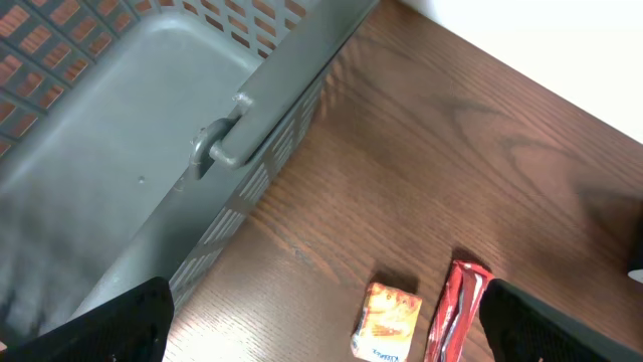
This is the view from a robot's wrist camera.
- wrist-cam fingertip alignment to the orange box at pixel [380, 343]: 5.5 cm right, 21.2 cm down.
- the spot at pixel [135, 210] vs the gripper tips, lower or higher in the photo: Higher.
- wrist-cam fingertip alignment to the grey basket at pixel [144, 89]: 21.4 cm left, 0.1 cm up.
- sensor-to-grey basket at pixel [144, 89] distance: 38.3 cm.
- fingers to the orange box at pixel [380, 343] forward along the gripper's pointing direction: 14.7 cm.
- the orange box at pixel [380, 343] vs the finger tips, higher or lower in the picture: Lower.
